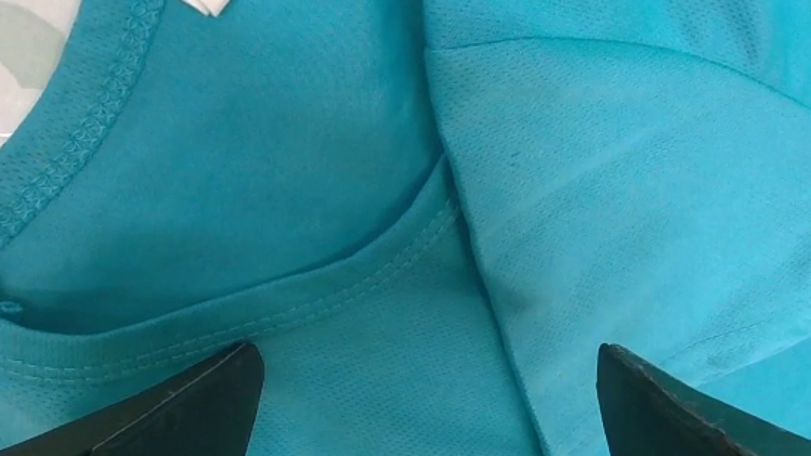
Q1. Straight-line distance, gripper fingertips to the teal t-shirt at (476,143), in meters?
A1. approximately 0.055 m

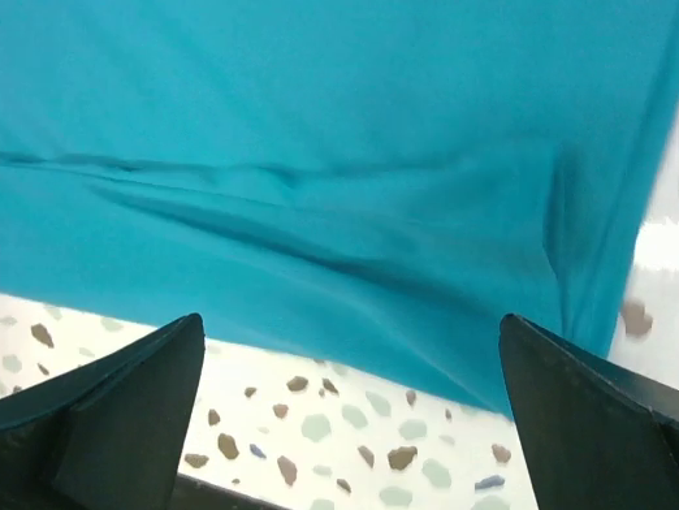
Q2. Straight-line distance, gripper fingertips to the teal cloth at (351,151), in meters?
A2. approximately 0.102 m

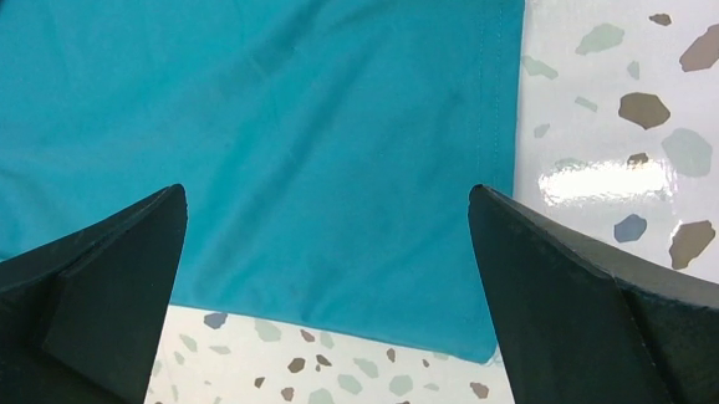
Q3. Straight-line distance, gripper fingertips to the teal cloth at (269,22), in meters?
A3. approximately 0.153 m

